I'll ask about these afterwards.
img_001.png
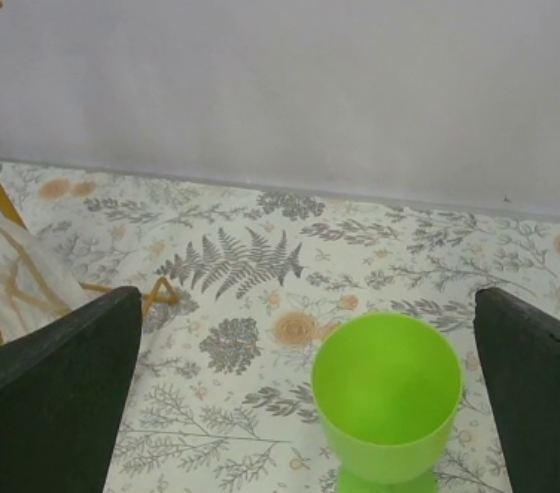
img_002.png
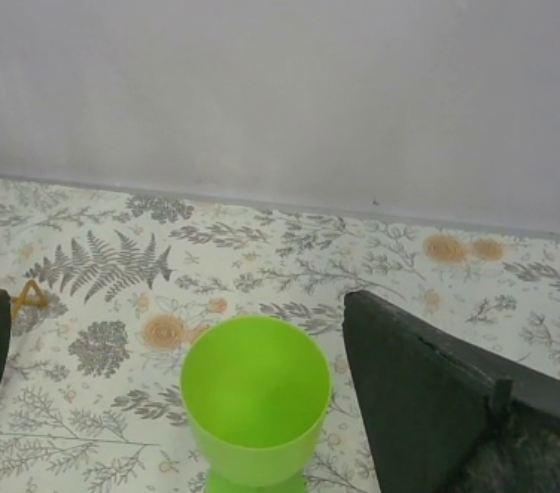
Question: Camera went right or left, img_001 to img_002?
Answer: right

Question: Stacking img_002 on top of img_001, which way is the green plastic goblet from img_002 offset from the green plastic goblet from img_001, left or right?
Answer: left

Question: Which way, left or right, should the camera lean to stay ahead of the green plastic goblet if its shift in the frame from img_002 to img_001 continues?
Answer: right

